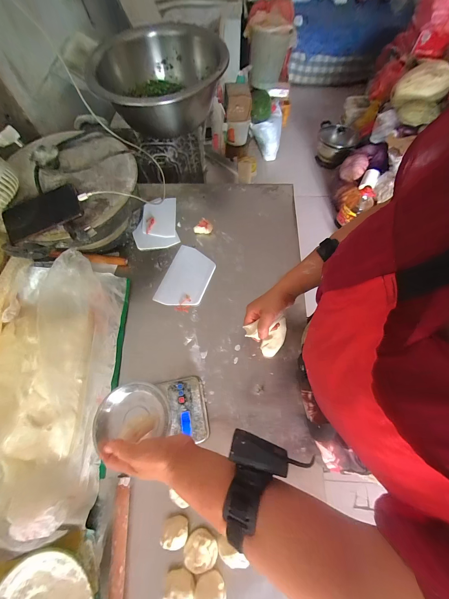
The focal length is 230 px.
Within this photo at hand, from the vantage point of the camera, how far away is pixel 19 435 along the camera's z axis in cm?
46.2

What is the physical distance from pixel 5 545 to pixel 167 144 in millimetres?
1145

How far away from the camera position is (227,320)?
618 millimetres

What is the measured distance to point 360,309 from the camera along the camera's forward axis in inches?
8.40

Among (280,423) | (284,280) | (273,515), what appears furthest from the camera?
(280,423)

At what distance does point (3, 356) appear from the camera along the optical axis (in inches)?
21.55

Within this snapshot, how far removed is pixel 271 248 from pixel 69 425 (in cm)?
67.8

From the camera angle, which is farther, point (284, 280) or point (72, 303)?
point (72, 303)

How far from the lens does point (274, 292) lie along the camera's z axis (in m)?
0.44

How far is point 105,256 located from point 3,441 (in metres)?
0.47

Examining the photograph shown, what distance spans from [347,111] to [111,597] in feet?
10.06

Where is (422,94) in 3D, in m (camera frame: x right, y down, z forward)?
(1.291, -1.336, 1.498)

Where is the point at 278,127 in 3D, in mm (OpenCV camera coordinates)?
(518, -1661, 2224)

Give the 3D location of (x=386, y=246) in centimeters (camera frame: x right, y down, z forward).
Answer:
(14.4, -4.7, 20.5)

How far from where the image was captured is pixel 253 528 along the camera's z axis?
23.6 cm

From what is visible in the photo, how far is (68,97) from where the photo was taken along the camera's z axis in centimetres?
80.7

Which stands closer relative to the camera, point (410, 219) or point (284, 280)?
point (410, 219)

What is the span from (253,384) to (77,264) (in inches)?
21.62

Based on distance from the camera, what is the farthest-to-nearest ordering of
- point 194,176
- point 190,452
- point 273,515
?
point 194,176, point 190,452, point 273,515

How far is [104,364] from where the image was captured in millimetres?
572

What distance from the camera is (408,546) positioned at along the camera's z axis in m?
0.17

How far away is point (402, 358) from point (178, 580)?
22.24 inches

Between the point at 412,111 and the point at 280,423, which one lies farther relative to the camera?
the point at 412,111
